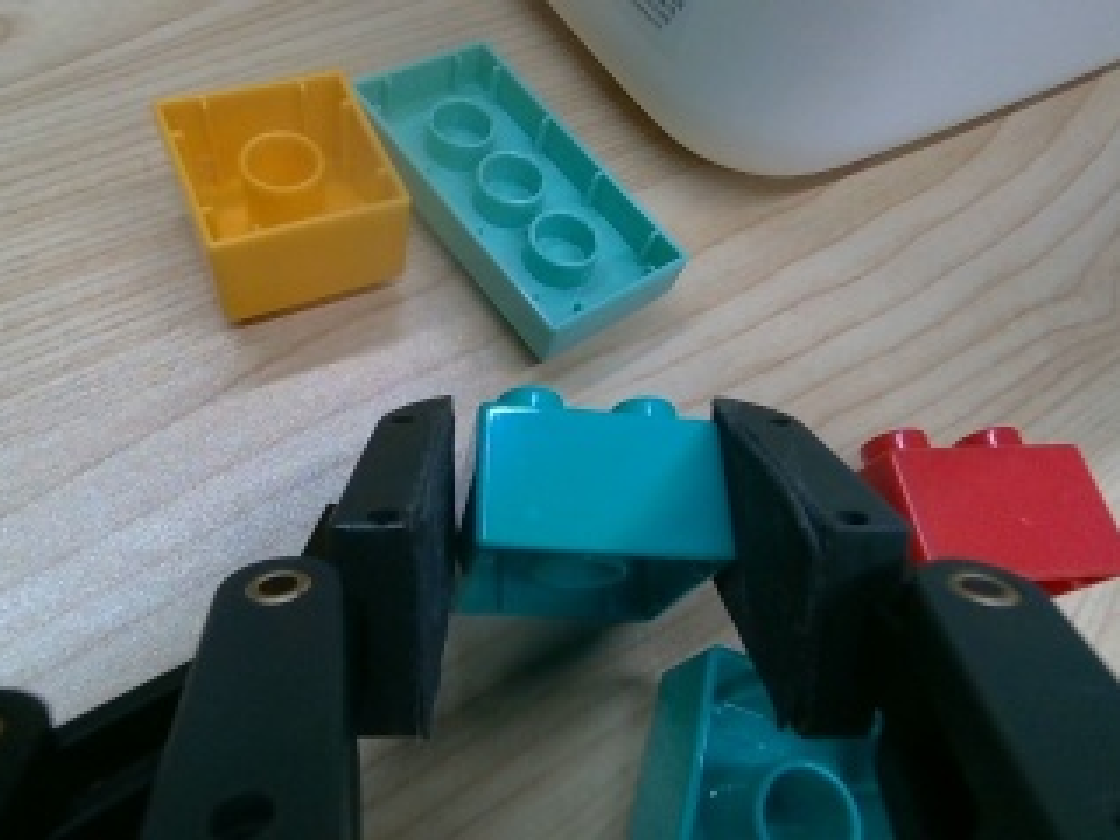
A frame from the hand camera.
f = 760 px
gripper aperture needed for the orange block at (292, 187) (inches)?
Looks like 1.2 in.

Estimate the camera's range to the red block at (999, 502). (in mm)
101 mm.

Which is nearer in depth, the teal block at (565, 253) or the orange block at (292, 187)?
The orange block.

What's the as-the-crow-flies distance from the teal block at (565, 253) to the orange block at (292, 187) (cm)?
Somewhere around 4.9 cm.

